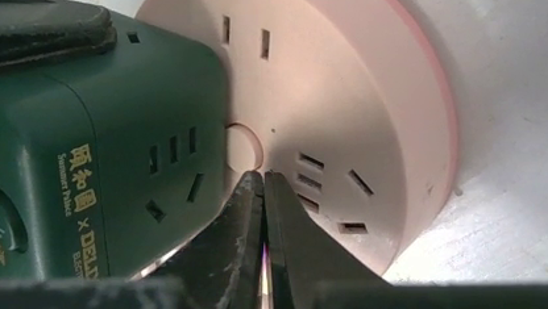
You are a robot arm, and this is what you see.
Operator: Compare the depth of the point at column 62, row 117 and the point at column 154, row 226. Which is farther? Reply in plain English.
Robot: Farther: the point at column 154, row 226
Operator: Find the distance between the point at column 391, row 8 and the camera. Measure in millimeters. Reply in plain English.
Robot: It's 132 mm away.
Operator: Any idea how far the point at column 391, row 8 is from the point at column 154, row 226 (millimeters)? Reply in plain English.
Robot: Somewhere around 79 mm.
